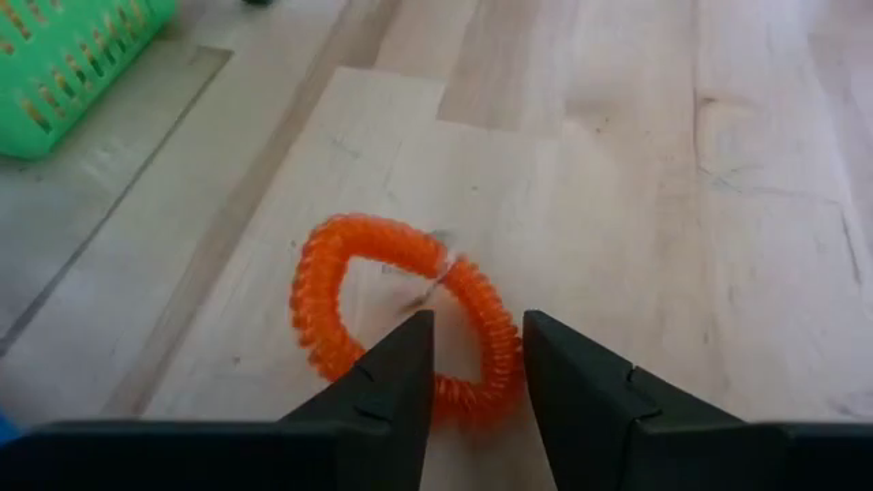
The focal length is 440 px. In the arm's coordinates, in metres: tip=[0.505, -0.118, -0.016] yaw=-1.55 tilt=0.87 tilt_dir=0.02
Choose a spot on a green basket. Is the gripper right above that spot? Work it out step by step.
Green basket: pixel (71, 40)
Going straight down, the gripper lands at: (480, 326)
Error right in the image ≈ -0.131 m
Error up in the image ≈ 0.093 m
Image right, in the arm's axes = (cos(yaw), sin(yaw)) = (cos(-1.55), sin(-1.55)) = (0.021, -1.000)
Image up, in the arm's axes = (-sin(yaw), cos(yaw)) = (1.000, 0.021)
Move = error right · image right + error up · image up = -0.131 · (0.021, -1.000) + 0.093 · (1.000, 0.021) = (0.090, 0.133) m
Target = tip + move = (0.505, -0.118) + (0.090, 0.133) = (0.595, 0.015) m
Length of the move = √(0.090² + 0.133²) = 0.161 m
Lined up (within 0.02 m)? 0.161 ≥ 0.02, so no
